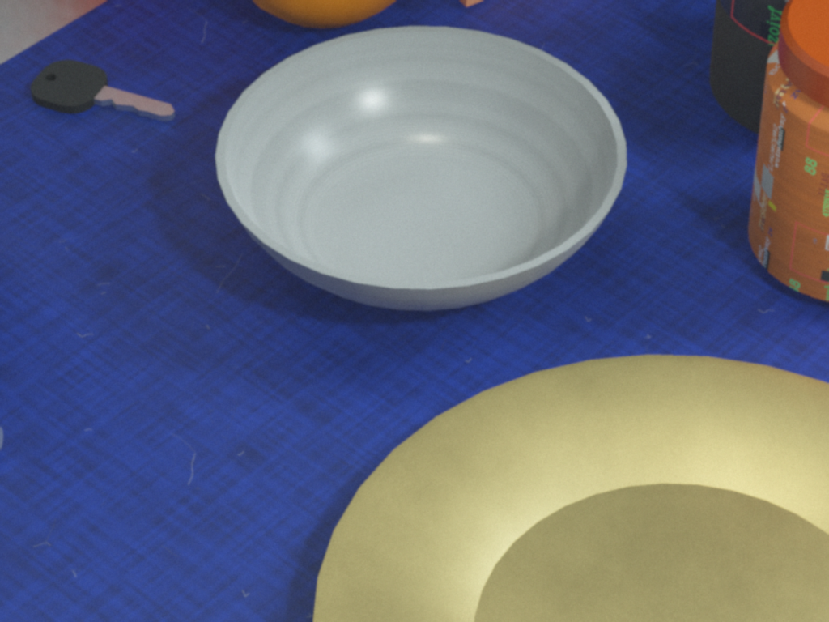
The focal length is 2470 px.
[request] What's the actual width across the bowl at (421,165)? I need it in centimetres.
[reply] 13.4
